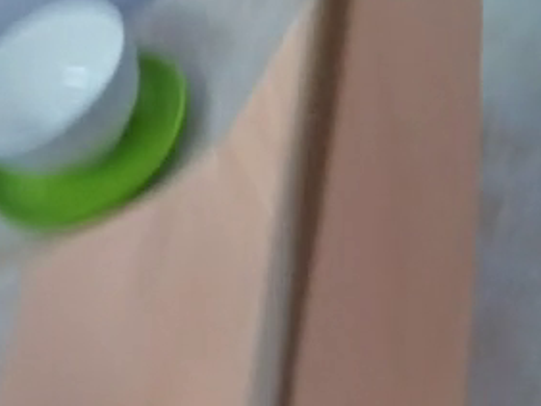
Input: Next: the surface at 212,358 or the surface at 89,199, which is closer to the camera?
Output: surface at 212,358
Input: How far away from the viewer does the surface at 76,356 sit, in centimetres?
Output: 54.3
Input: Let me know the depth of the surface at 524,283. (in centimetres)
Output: 47.2
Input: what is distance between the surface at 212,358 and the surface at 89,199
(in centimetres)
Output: 14.7
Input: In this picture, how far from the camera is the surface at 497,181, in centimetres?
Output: 51.4
